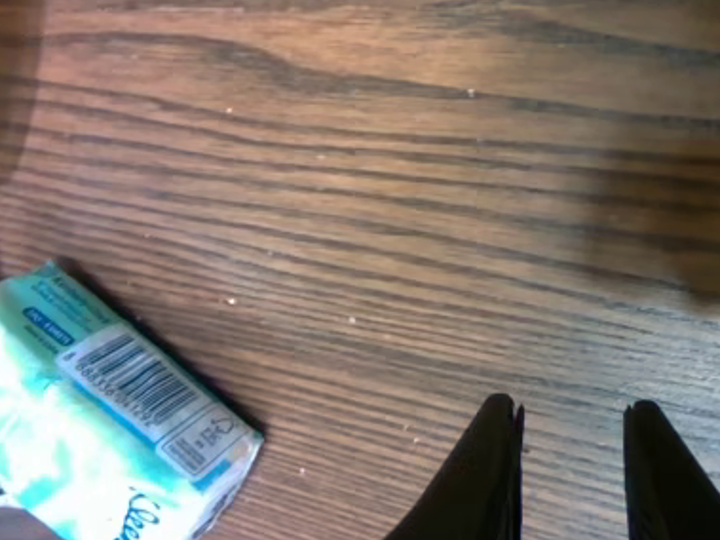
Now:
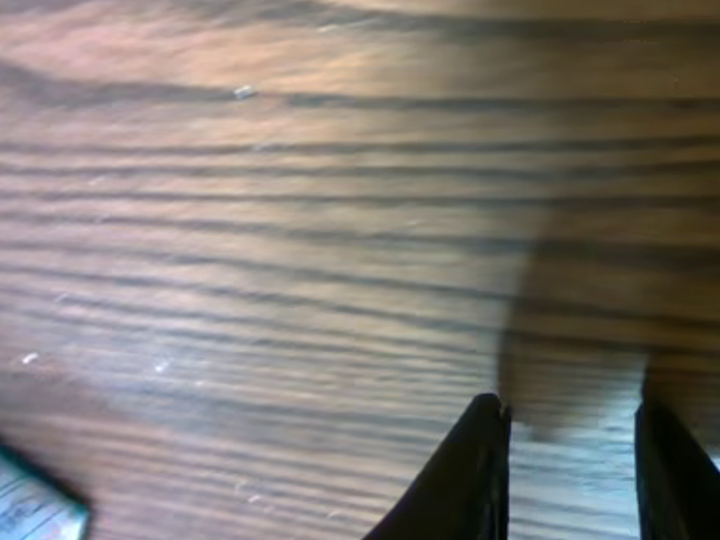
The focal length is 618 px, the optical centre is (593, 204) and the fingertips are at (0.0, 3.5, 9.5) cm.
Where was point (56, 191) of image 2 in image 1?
[285, 161]
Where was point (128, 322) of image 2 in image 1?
[329, 279]
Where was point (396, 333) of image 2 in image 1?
[576, 310]
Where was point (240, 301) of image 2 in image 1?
[435, 270]
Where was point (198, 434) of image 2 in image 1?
[375, 380]
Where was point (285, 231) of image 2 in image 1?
[491, 214]
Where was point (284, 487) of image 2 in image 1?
[445, 433]
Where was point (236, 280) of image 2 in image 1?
[435, 252]
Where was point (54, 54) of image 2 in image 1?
[305, 46]
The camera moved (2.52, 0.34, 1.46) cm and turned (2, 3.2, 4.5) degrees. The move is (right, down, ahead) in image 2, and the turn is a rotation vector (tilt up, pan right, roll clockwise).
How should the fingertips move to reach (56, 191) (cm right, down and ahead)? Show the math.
Match in image 1: (285, 161)
Lens distortion: small
Corrected for the turn = (285, 161) rotated by (-2, -3.2, -4.5) degrees = (239, 208)
Parallax in x = 239 - 56 = 183 px
Pixels from centre = 239 - 593 = -354 px
Depth = (focal length · move right - pixels from centre · move ahead) / parallax = (618 · 2.52 - (-354) · 1.46) / 183 = (1557.36 - (-516.84)) / 183 = 2074.2 / 183 = 11.3 cm
Right of the camera = (x - centre x) · depth / focal length = (56 - 593) · 11.3 / 618 = -9.8 cm
Down from the camera = (y - centre y) · depth / focal length = (191 - 204) · 11.3 / 618 = -0.2 cm
Offset = (right, down, depth) - fingertips = (-9.8, -0.2, 11.3) - (0.0, 3.5, 9.5) = (-9.8, -3.7, 1.8) cm
Between the fingers? no
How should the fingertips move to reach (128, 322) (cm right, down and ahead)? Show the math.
Match in image 1: (329, 279)
Lens distortion: small
Corrected for the turn = (329, 279) rotated by (-2, -3.2, -4.5) degrees = (293, 326)
Parallax in x = 293 - 128 = 165 px
Pixels from centre = 293 - 593 = -300 px
Depth = (focal length · move right - pixels from centre · move ahead) / parallax = (618 · 2.52 - (-300) · 1.46) / 165 = (1557.36 - (-438)) / 165 = 1995.36 / 165 = 12.1 cm
Right of the camera = (x - centre x) · depth / focal length = (128 - 593) · 12.1 / 618 = -9.1 cm
Down from the camera = (y - centre y) · depth / focal length = (322 - 204) · 12.1 / 618 = 2.3 cm
Offset = (right, down, depth) - fingertips = (-9.1, 2.3, 12.1) - (0.0, 3.5, 9.5) = (-9.1, -1.2, 2.6) cm
Between the fingers? no
